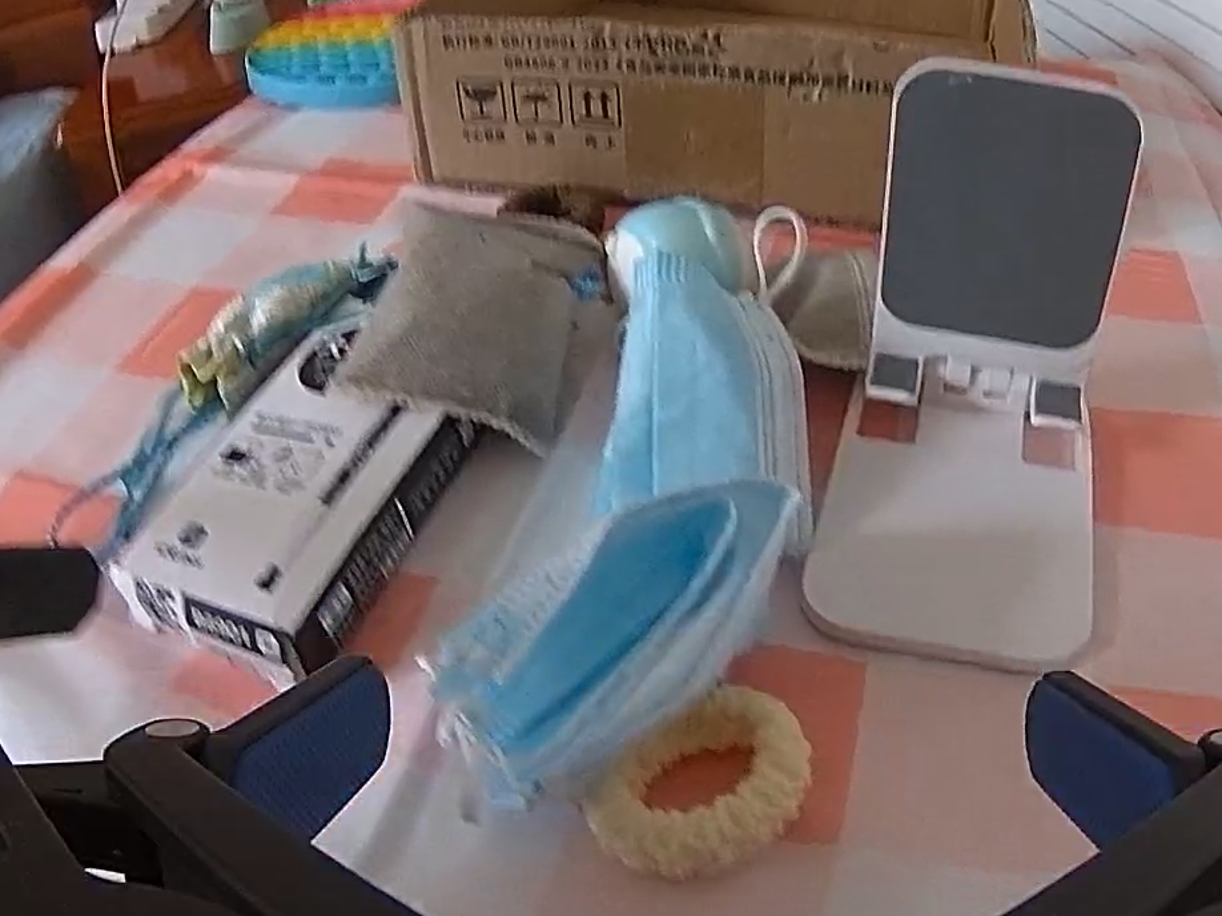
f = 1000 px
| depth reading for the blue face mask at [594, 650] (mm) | 199 |
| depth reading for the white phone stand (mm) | 262 |
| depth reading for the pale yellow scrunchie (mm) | 183 |
